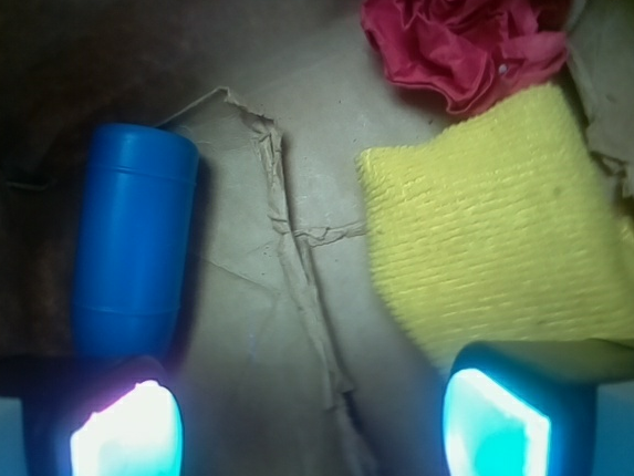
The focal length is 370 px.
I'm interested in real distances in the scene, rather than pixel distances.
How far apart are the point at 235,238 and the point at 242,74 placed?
65mm

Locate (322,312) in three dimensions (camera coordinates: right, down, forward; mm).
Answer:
(2, 26, 129)

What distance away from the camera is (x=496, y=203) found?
0.086 metres

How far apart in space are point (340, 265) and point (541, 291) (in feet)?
0.212

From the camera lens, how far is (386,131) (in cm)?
13.5

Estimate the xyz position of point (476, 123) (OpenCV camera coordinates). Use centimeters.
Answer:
(4.0, -2.8, 9.2)

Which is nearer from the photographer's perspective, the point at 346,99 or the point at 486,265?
the point at 486,265

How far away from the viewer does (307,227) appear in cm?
13.4

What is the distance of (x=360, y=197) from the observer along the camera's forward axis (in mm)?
134

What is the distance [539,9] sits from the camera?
3.71 inches

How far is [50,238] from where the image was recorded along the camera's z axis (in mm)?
142

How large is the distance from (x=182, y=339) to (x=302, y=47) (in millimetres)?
123

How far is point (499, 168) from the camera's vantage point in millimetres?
87

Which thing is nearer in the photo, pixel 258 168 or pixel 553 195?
pixel 553 195

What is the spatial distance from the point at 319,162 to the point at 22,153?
123mm

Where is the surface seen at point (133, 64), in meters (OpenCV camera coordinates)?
(-0.071, -0.067, 0.135)

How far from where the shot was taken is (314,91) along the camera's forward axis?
0.461 ft

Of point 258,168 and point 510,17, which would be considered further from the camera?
point 258,168

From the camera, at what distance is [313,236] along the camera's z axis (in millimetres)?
134

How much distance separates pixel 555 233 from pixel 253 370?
10.3 cm

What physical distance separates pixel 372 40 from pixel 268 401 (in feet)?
0.425
